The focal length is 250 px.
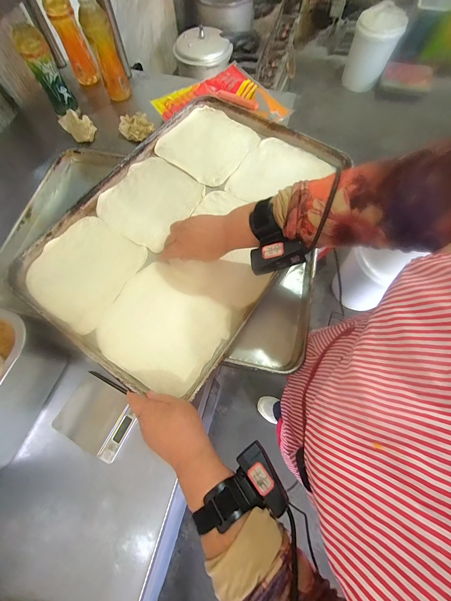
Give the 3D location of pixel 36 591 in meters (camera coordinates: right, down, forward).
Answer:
(-0.271, 0.418, 0.358)

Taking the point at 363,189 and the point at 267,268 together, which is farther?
the point at 267,268

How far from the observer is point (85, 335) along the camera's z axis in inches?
16.50

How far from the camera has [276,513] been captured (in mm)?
272

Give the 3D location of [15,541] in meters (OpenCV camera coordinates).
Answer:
(-0.322, 0.369, 0.381)

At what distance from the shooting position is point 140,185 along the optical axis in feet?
1.75

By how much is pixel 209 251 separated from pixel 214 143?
1.094 feet

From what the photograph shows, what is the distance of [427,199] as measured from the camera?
0.24 m

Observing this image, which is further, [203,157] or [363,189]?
[203,157]

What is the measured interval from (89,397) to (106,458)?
0.334 ft

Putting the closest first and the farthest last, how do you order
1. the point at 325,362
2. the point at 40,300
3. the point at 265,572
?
the point at 265,572
the point at 325,362
the point at 40,300

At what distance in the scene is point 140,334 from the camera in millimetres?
414

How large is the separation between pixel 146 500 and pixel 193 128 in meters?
0.74

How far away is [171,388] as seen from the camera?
1.272ft

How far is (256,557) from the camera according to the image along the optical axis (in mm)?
237

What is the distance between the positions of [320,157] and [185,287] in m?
0.41

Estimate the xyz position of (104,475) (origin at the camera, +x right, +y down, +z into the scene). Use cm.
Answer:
(-19.7, 28.4, 40.7)

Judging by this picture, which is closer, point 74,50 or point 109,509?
point 109,509

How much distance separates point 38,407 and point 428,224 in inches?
25.10

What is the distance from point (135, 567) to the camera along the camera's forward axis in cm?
37.3

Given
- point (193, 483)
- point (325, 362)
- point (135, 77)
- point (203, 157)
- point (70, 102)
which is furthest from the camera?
point (135, 77)

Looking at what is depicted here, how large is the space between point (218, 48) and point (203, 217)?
4.390 ft

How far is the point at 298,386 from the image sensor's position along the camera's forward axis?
41.9 centimetres
